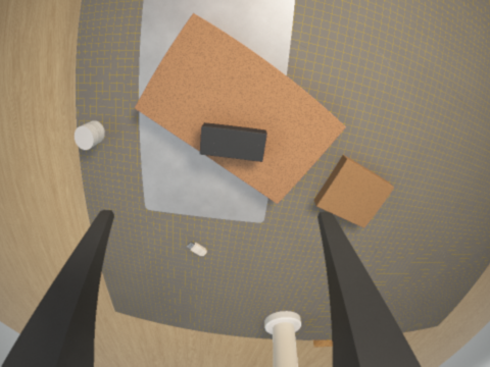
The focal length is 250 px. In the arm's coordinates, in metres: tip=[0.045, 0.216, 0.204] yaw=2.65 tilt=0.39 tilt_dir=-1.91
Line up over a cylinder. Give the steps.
Cylinder: pixel (89, 135)
Going straight down, the gripper lands at: (236, 119)
Error right in the image ≈ -0.222 m
Error up in the image ≈ -0.015 m
Image right, in the arm's axes = (cos(yaw), sin(yaw)) = (cos(2.65), sin(2.65)) = (-0.882, 0.472)
Image up, in the arm's axes = (-sin(yaw), cos(yaw)) = (-0.472, -0.882)
Move = error right × image right + error up × image up = -0.222 × (-0.882, 0.472) + (-0.015) × (-0.472, -0.882) = (0.203, -0.092) m
Goal = tip + move = (0.045, 0.216) + (0.203, -0.092) = (0.248, 0.124) m
Distance to move = √(0.203² + (-0.092)²) = 0.223 m
Lined up before the move (within 0.02 m)? 0.223 ≥ 0.02, so no
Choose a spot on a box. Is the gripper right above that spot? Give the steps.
Box: pixel (233, 142)
Going straight down, the gripper lands at: (236, 119)
Error right in the image ≈ -0.003 m
Error up in the image ≈ -0.024 m
Image right, in the arm's axes = (cos(yaw), sin(yaw)) = (cos(2.65), sin(2.65)) = (-0.882, 0.472)
Image up, in the arm's axes = (-sin(yaw), cos(yaw)) = (-0.472, -0.882)
Move = error right × image right + error up × image up = -0.003 × (-0.882, 0.472) + (-0.024) × (-0.472, -0.882) = (0.014, 0.020) m
Goal = tip + move = (0.045, 0.216) + (0.014, 0.020) = (0.059, 0.236) m
Distance to move = √(0.014² + 0.020²) = 0.024 m
Lined up (within 0.02 m)? 0.024 ≥ 0.02, so no
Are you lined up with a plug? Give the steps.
Plug: pixel (197, 249)
Going straight down, the gripper lands at: (236, 119)
Error right in the image ≈ -0.072 m
Error up in the image ≈ -0.241 m
Image right, in the arm's axes = (cos(yaw), sin(yaw)) = (cos(2.65), sin(2.65)) = (-0.882, 0.472)
Image up, in the arm's axes = (-sin(yaw), cos(yaw)) = (-0.472, -0.882)
Move = error right × image right + error up × image up = -0.072 × (-0.882, 0.472) + (-0.241) × (-0.472, -0.882) = (0.177, 0.179) m
Goal = tip + move = (0.045, 0.216) + (0.177, 0.179) = (0.222, 0.395) m
Distance to move = √(0.177² + 0.179²) = 0.252 m
Lined up (within 0.02 m)? 0.252 ≥ 0.02, so no
